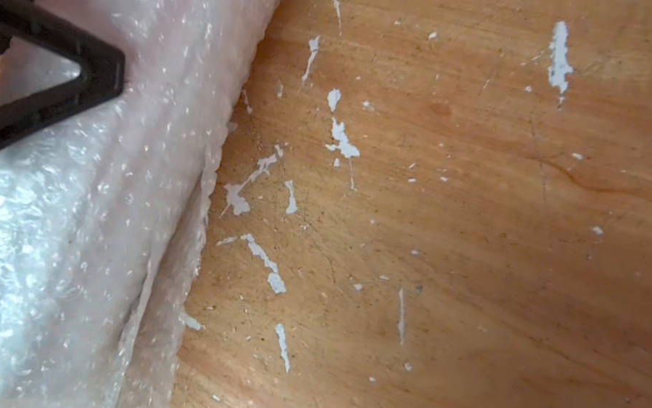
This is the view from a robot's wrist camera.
Question: Is the point at (151, 105) in front of the point at (336, 48), as seen from the camera?
Answer: Yes

Question: Estimate depth: the point at (504, 61). Use centimeters. Round it.
Answer: 22 centimeters

Question: Is the point at (273, 310) at less than 30 centimeters from the camera?
Answer: Yes

Question: How far away from the viewer does the point at (335, 339) sit in centimeters? Round it.
Answer: 21 centimeters

Question: Determine the distance from the point at (273, 310) to the point at (504, 61). Use centimeters. Round it.
Answer: 14 centimeters

Question: What is the direct line distance between the point at (431, 227) and the point at (151, 105) in centimeters? Round it.
Answer: 12 centimeters

Question: Camera distance of the point at (431, 227) in centimeters? Round it.
Answer: 21 centimeters

Question: In this picture, how far from the camera is the point at (573, 258) in centimeters? Round it.
Answer: 20 centimeters

